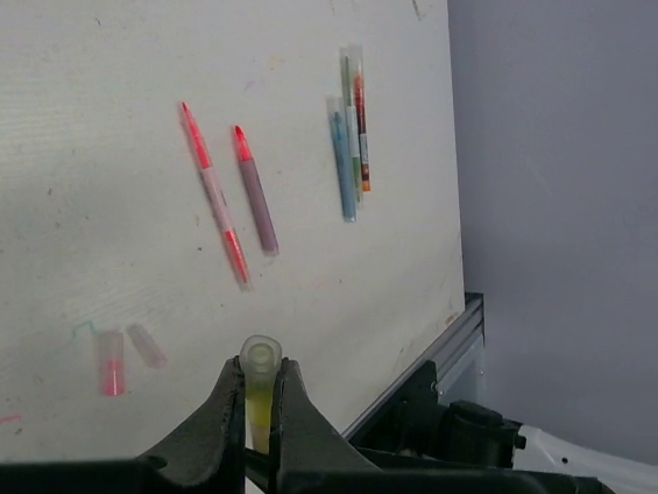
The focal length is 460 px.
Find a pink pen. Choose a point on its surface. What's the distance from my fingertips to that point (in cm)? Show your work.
Where the fingertips would meet: at (267, 358), depth ~ 14.8 cm
Pink pen: at (217, 198), depth ~ 32.8 cm
Ahead = object depth - fingertip depth = 32.8 - 14.8 = 18.0 cm
Right of the fingertips ~ -4.6 cm
Down from the fingertips ~ -8.6 cm
Total distance = sqrt(ahead**2 + right**2 + down**2) = sqrt(18.0**2 + (-4.6)**2 + (-8.6)**2) = 20.5 cm
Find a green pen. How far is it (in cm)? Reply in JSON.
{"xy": [351, 113], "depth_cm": 44.0}
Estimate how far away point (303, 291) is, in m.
0.421
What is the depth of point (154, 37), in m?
0.287
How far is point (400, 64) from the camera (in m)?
0.508
